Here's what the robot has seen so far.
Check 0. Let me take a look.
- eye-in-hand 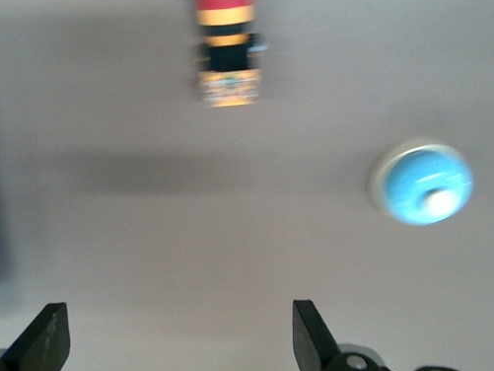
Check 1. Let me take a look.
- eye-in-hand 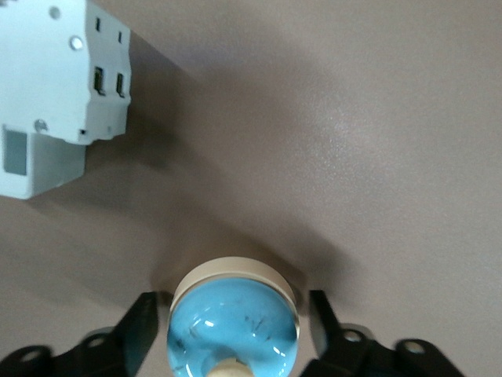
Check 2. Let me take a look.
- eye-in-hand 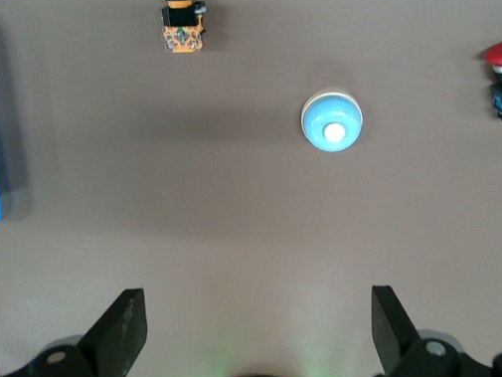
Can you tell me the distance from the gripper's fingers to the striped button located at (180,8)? 0.275m.
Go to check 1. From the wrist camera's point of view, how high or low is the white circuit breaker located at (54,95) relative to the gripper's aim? 0.097m up.
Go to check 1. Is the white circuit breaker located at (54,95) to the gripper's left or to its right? Left.
